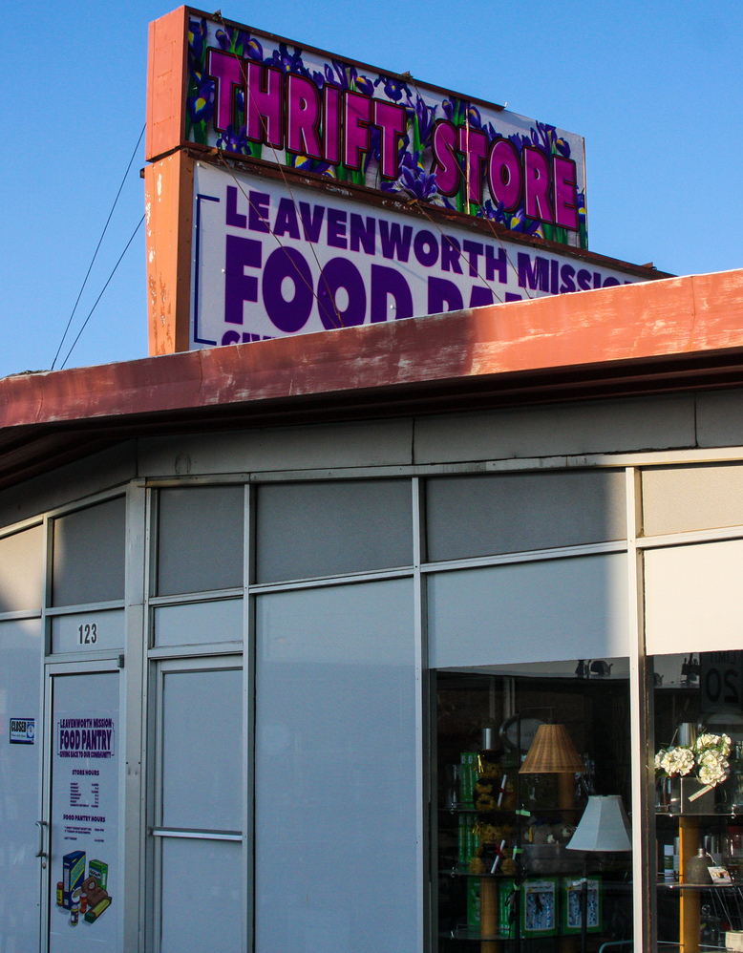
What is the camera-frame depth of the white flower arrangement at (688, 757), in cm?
556.6
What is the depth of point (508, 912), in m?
6.23
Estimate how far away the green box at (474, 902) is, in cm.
630.5
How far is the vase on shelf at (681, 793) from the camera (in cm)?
562.1
